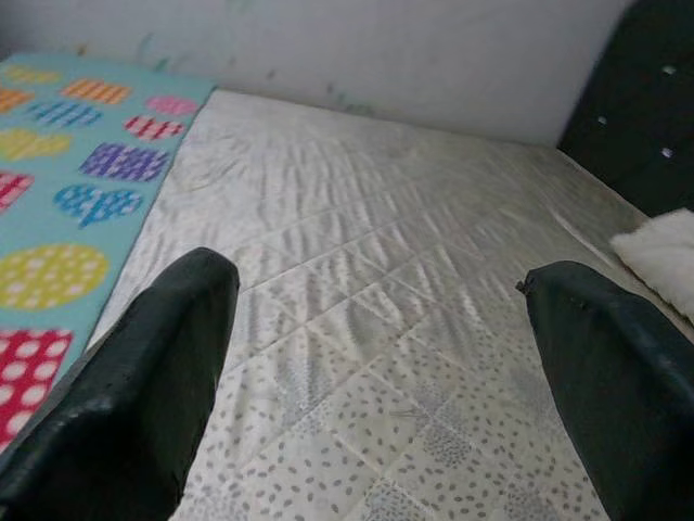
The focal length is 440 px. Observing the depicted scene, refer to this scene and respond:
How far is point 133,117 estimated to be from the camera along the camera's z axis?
1.015 m

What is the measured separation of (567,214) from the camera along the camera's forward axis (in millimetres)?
1133

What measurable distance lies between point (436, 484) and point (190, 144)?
0.837 meters

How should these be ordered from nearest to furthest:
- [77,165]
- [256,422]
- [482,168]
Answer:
1. [256,422]
2. [77,165]
3. [482,168]

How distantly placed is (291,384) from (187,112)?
867 millimetres

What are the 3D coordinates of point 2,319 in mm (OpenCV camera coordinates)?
(-389, 72, 495)

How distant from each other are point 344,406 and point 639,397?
0.456 m

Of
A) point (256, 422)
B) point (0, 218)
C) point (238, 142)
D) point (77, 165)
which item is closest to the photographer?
point (256, 422)

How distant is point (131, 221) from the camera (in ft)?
2.288

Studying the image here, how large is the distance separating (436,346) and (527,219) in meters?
0.568

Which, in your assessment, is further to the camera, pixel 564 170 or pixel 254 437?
pixel 564 170

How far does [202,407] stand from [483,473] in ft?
1.512

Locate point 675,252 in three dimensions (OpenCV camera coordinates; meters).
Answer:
(0.630, -0.007, 0.847)

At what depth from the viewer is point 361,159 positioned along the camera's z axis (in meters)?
1.119

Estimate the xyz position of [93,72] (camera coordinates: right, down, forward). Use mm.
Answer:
(-680, -491, 1173)

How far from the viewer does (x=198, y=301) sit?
0.075m

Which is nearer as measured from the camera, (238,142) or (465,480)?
(465,480)

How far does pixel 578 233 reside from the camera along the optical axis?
3.435 feet

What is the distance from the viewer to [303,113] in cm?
132.5

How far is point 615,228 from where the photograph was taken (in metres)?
1.131

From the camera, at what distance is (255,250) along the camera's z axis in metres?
0.702

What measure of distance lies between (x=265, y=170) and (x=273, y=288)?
1.281ft

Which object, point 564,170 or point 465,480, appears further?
point 564,170
